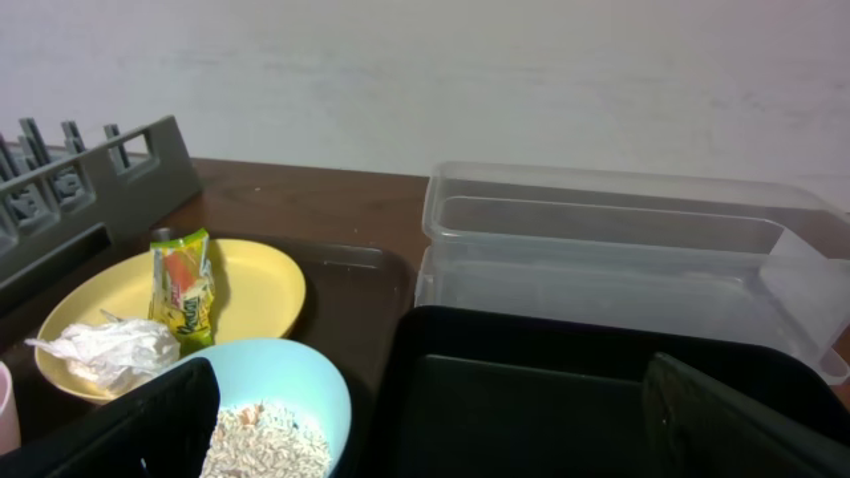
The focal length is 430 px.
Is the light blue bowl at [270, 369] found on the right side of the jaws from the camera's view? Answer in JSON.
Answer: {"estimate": false}
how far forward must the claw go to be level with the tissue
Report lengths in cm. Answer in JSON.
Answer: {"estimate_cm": 13.6}
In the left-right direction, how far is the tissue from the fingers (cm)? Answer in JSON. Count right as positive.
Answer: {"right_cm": -18.6}
